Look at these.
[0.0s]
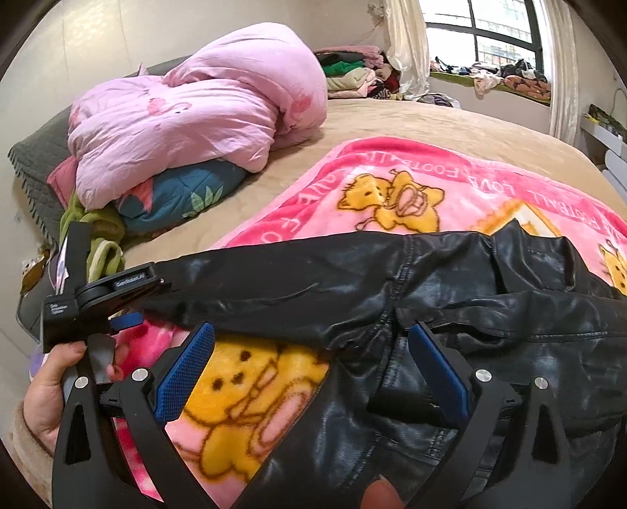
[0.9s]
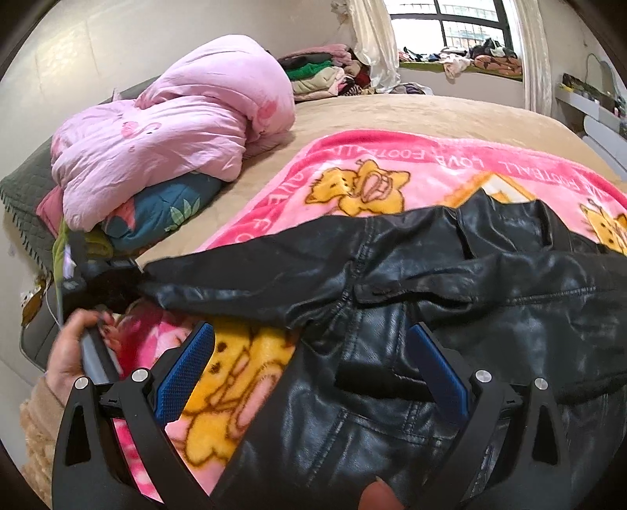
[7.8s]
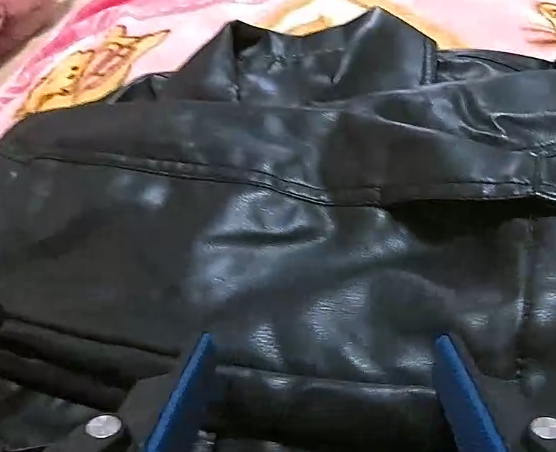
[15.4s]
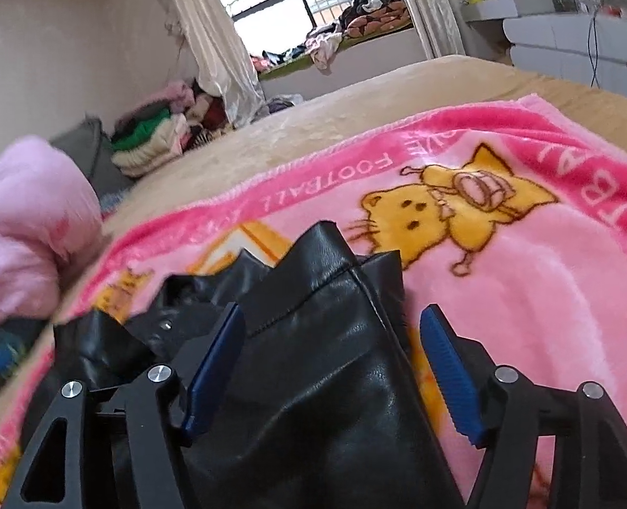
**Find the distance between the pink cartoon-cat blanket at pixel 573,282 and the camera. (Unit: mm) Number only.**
171

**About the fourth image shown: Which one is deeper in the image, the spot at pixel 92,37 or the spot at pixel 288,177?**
spot at pixel 92,37

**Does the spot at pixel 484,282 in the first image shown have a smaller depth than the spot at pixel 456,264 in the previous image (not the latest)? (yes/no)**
No.

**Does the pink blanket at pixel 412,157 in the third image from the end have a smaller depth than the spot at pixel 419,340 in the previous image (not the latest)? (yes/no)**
No.

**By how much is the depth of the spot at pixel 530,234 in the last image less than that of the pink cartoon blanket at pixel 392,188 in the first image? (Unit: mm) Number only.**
209

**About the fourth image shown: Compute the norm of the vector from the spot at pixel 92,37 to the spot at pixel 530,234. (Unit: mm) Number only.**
3366

